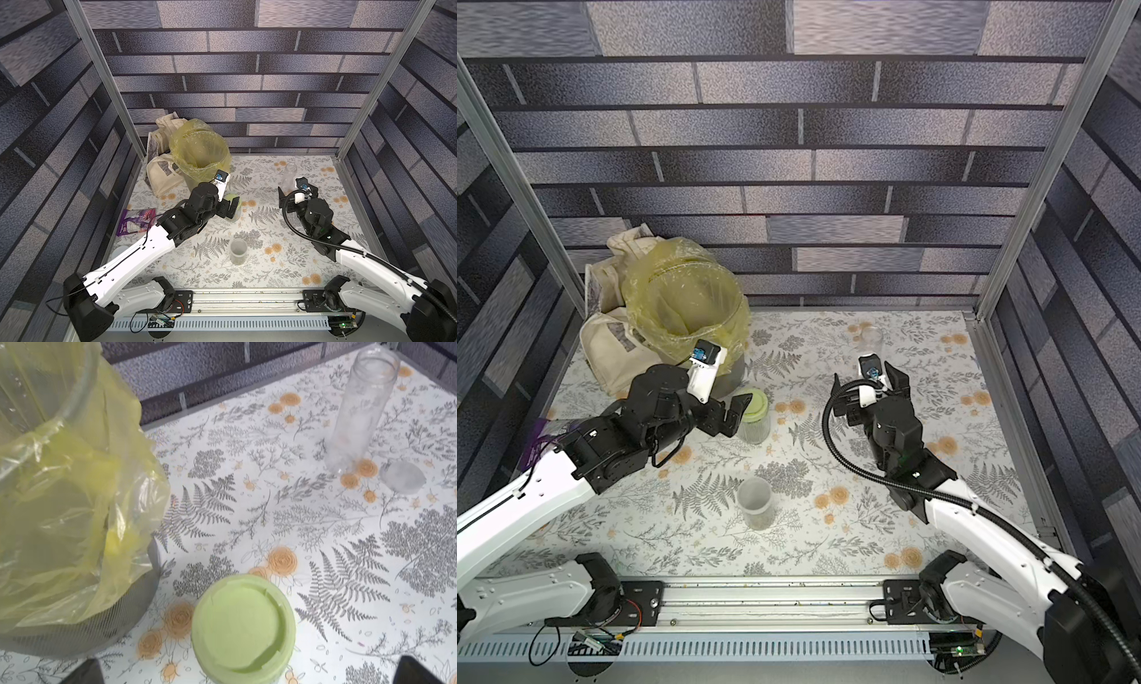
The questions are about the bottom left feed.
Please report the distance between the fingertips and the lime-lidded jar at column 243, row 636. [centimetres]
Approximately 13.6 centimeters.
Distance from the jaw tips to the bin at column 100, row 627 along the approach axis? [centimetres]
That'd be 15.6 centimeters.
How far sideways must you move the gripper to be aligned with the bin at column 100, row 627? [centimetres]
Around 14.9 centimeters to the left.
